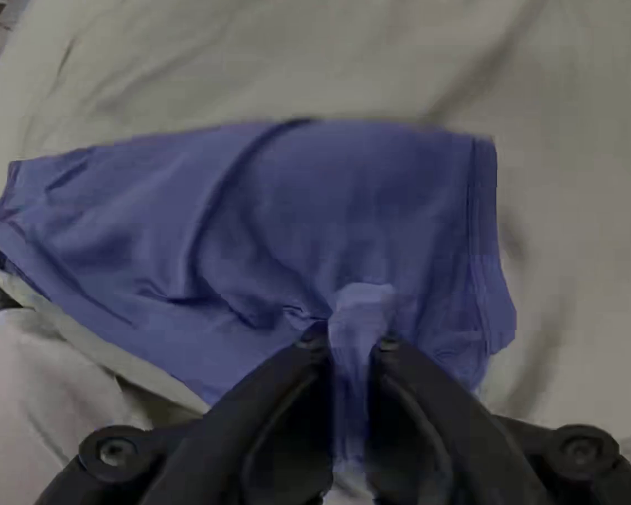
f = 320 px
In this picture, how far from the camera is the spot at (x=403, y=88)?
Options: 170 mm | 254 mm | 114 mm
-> 170 mm
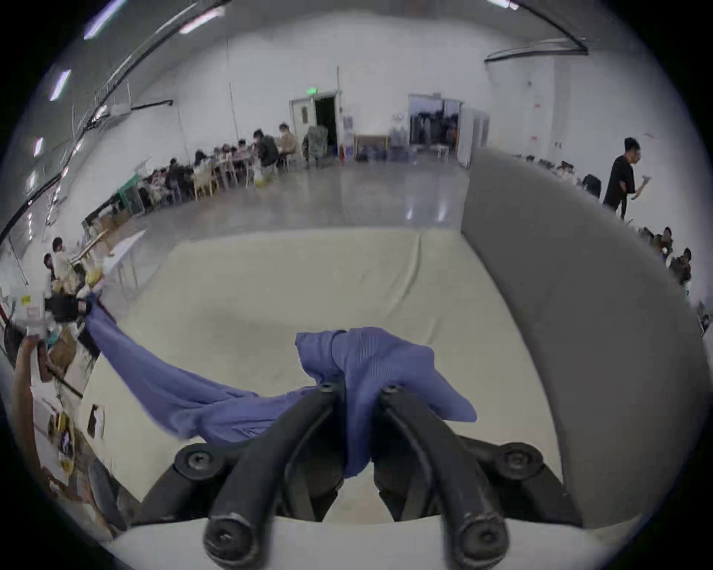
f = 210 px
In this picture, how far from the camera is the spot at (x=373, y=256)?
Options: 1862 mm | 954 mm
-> 954 mm
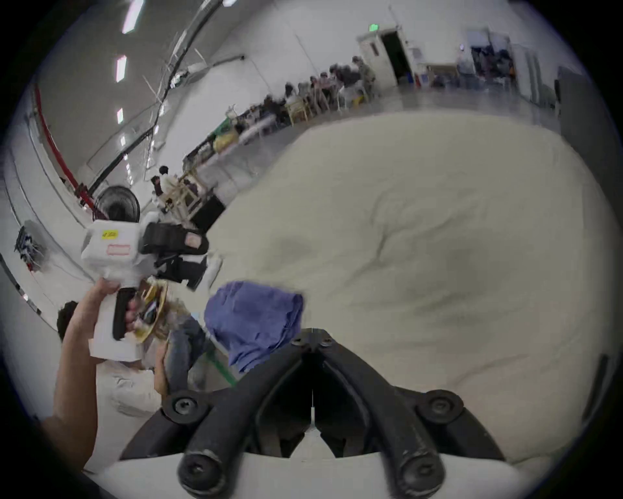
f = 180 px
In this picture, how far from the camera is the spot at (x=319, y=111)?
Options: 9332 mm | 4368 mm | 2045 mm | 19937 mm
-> 4368 mm
